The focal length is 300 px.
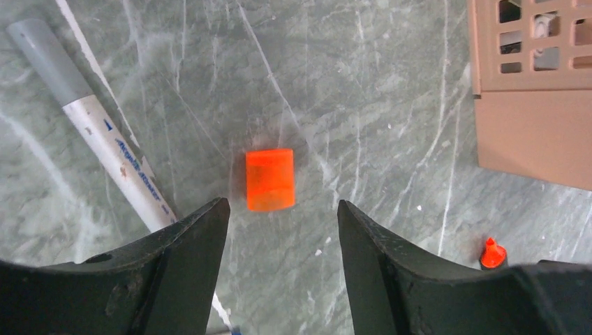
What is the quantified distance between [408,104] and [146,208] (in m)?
0.17

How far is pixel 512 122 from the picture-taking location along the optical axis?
0.22 meters

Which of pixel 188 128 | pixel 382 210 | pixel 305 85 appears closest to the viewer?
pixel 188 128

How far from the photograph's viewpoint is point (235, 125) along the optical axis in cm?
15.8

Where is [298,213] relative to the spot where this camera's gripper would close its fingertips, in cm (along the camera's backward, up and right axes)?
(-3.8, -1.0, 0.8)

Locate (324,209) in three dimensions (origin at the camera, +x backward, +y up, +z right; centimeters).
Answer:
(-19.5, -2.6, 1.9)

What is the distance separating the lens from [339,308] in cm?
22.1

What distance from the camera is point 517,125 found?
0.712ft

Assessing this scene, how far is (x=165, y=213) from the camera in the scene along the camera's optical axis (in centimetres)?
14.3

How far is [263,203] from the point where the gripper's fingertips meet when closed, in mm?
16

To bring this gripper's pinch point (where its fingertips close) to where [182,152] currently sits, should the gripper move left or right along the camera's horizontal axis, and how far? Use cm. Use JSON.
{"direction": "left", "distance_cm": 5.0}

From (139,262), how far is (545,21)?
249mm

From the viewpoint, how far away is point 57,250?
0.438 ft

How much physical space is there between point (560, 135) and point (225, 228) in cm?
22.0

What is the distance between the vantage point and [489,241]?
27.8 cm

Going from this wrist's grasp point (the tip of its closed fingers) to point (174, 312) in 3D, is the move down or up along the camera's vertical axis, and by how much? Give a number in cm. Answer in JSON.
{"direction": "down", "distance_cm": 2.2}

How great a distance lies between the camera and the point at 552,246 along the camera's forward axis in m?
0.36

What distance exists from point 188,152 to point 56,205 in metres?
0.06

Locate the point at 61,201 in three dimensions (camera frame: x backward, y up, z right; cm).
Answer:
(-13.0, -1.4, -10.2)

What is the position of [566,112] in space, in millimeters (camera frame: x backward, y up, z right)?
(-188, 36, 171)

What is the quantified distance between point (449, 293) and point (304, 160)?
139 mm

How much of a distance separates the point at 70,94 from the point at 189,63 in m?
0.05

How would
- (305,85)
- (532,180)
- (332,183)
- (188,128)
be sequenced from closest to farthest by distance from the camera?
1. (188,128)
2. (305,85)
3. (332,183)
4. (532,180)

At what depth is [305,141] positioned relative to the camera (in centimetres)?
17.8

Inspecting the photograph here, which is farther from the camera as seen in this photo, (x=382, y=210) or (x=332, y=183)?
(x=382, y=210)

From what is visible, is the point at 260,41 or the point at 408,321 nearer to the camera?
the point at 408,321

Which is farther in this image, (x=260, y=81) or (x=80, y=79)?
(x=260, y=81)
